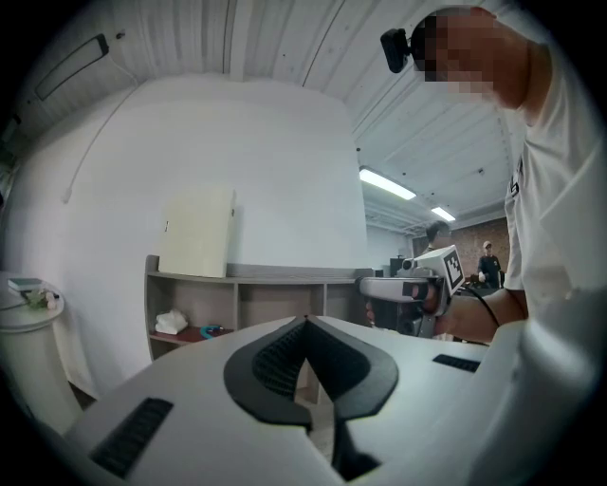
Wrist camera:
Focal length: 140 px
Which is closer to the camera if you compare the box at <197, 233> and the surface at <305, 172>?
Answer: The nearer one is the box at <197, 233>.
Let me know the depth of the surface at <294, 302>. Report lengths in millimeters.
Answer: Somewhere near 600 mm.
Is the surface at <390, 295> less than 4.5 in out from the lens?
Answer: No.
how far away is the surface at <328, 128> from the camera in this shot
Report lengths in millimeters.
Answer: I'd estimate 870 mm.
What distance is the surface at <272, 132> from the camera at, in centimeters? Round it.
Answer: Approximately 71 cm.
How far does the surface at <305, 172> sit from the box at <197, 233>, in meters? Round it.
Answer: Best guess: 0.59 m.
